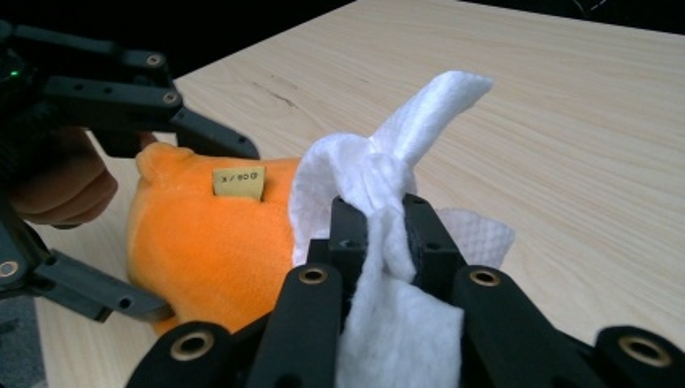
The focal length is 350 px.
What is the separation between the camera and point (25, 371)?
92.8 cm

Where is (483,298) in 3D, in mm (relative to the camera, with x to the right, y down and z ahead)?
(25, 19, 62)

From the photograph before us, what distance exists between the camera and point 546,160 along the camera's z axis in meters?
0.261

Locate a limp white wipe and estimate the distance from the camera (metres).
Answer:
[404, 162], 0.096 metres

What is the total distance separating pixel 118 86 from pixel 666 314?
27.7 cm

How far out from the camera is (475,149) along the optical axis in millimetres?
283

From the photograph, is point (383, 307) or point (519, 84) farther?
point (519, 84)

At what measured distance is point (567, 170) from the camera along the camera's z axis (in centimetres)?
25.2

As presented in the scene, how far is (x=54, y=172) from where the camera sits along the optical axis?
158 millimetres

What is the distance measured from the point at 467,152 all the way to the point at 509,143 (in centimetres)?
3.5

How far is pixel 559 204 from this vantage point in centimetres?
23.1

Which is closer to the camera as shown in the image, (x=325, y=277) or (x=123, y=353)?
(x=325, y=277)

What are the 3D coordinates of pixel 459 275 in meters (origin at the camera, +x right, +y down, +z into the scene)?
(0.023, 0.016, 0.070)

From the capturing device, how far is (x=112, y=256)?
0.848 feet

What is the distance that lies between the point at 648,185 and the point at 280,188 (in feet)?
0.830

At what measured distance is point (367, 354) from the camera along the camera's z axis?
6.2 centimetres

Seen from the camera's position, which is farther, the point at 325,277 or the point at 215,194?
the point at 215,194

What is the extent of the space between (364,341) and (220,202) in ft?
0.230
